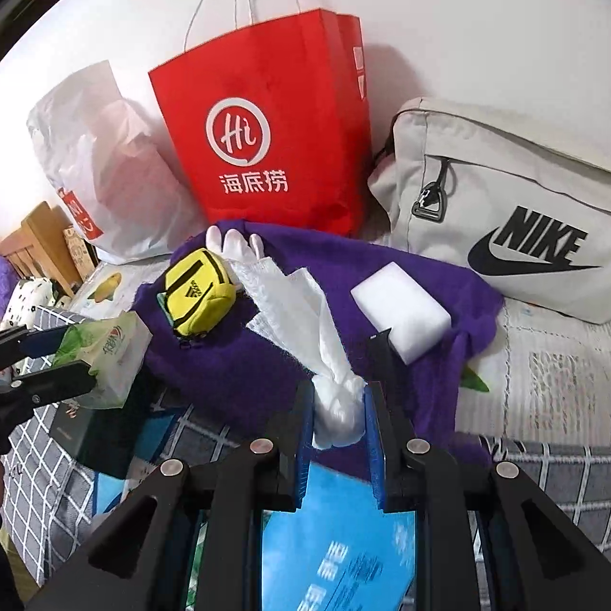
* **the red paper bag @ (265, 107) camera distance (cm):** 23
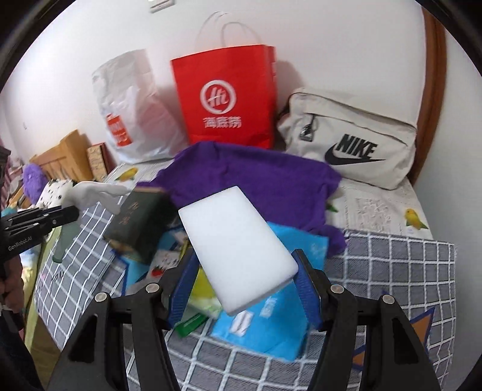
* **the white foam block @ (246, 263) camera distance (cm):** 10
